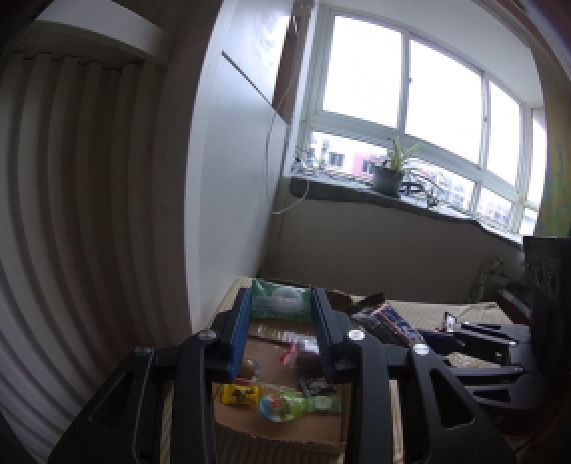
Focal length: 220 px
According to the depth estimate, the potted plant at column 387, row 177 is 0.812 metres from the camera.
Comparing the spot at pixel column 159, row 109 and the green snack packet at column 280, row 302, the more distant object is the spot at pixel column 159, row 109.
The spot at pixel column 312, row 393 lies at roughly 0.224 metres from the camera.
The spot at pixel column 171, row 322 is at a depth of 0.251 metres.
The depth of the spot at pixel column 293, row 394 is 0.209 metres.
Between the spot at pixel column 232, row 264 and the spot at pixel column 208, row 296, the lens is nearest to the spot at pixel column 208, row 296.
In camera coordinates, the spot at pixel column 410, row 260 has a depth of 0.831 metres.
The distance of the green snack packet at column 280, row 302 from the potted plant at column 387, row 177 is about 0.866 metres.
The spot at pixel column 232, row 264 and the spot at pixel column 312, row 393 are 0.283 metres apart.
